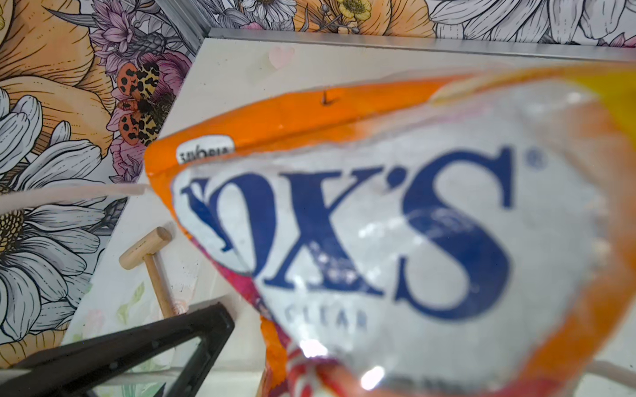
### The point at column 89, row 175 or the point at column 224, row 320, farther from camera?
the point at column 89, row 175

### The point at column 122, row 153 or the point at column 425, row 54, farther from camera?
the point at column 122, row 153

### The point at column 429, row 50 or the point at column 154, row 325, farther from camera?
the point at column 429, row 50

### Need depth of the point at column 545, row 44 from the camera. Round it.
42 centimetres

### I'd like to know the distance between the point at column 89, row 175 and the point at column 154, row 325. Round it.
52 centimetres

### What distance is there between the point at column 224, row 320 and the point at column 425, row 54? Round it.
47 centimetres

